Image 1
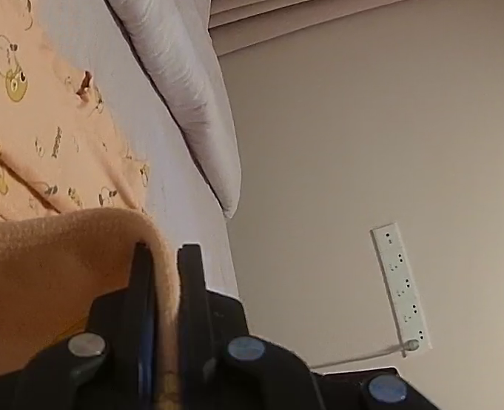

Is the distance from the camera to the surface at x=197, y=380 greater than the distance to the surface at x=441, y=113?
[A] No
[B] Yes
[A]
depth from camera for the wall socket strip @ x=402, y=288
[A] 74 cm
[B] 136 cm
[B]
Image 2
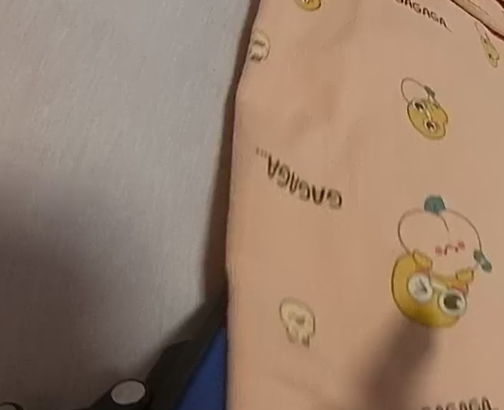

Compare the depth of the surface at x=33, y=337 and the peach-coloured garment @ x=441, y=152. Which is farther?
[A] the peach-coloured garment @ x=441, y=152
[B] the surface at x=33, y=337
[A]
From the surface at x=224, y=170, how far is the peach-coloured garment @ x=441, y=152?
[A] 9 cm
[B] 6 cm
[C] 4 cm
[A]
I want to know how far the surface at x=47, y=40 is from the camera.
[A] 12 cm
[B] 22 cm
[A]
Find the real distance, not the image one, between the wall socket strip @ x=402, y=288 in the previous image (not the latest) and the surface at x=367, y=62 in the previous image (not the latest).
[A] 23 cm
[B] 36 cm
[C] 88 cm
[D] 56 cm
[C]
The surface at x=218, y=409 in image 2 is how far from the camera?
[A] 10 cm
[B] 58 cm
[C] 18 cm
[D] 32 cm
[A]
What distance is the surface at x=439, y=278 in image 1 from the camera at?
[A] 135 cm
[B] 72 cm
[A]
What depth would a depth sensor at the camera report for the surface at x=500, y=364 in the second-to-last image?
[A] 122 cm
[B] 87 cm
[A]
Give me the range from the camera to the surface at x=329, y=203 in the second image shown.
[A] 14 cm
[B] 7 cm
[A]
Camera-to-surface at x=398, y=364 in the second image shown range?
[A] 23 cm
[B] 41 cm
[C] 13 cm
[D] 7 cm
[C]
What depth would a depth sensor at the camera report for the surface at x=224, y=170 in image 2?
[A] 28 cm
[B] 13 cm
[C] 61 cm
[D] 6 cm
[B]
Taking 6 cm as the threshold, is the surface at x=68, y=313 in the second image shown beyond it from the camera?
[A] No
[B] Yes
[B]
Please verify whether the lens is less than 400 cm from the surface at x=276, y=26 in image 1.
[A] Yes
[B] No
[A]
